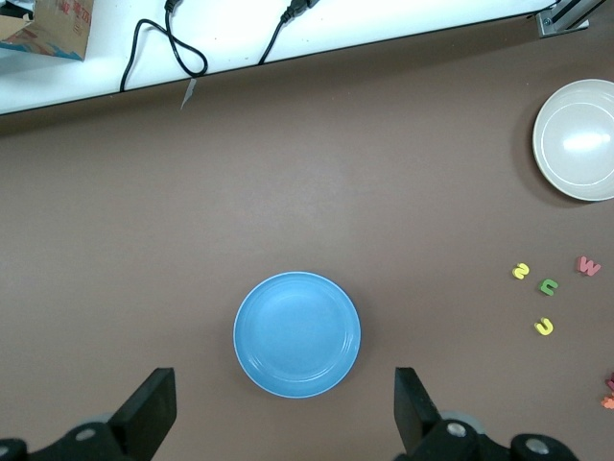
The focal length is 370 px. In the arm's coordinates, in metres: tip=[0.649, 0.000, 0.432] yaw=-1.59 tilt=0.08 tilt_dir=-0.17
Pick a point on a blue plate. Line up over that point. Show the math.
Blue plate: pixel (297, 333)
Going straight down, the gripper lands at: (301, 272)
Gap right in the image ≈ -0.007 m
Gap up in the image ≈ -0.100 m
Image right, in the arm's axes = (cos(yaw), sin(yaw)) = (cos(-1.59), sin(-1.59)) = (-0.019, -1.000)
Image up, in the arm's axes = (-sin(yaw), cos(yaw)) = (1.000, -0.019)
Move = gap right × image right + gap up × image up = -0.007 × (-0.019, -1.000) + (-0.100) × (1.000, -0.019) = (-0.100, 0.009) m
Goal = tip + move = (0.649, 0.000) + (-0.100, 0.009) = (0.549, 0.009) m
Length of the move = √((-0.100)² + 0.009²) = 0.100 m
Already lined up (within 0.02 m)? 0.100 ≥ 0.02, so no
